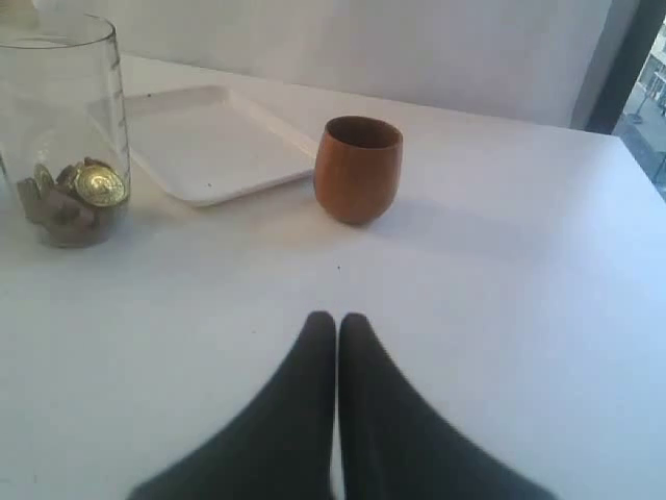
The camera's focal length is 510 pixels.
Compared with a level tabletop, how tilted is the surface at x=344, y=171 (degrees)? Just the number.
84

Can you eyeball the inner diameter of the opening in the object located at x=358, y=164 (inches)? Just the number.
2.4

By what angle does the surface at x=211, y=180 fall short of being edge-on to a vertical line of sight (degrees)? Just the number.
89

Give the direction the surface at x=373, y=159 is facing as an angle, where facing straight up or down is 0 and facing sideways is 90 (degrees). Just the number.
83

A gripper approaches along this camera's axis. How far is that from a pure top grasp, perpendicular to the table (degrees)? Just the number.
53

